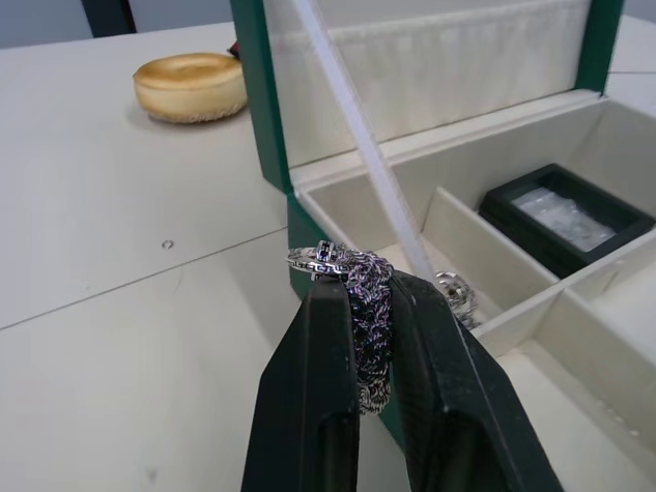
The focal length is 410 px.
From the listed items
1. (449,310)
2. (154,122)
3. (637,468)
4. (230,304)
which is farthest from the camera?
(154,122)

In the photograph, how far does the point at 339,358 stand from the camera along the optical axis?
0.211 feet

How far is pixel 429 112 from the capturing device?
8.39 inches

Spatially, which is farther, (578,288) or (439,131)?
(439,131)

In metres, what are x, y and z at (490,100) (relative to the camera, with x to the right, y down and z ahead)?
(0.093, -0.083, 0.233)

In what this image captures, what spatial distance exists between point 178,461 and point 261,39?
6.07 inches

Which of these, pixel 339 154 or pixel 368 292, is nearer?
pixel 368 292

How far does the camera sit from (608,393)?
0.527 ft

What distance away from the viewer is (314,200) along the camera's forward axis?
0.17 metres

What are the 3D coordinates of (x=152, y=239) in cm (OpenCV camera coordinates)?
(-10.0, -0.3, 23.3)

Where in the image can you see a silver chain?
[361, 297]

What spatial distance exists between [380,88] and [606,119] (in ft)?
0.51

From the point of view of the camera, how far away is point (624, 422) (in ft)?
0.52

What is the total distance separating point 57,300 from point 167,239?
61 millimetres

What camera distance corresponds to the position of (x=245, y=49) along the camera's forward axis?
154 millimetres

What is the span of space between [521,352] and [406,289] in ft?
0.41

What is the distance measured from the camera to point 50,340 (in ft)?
0.60

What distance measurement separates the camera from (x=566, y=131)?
0.24m
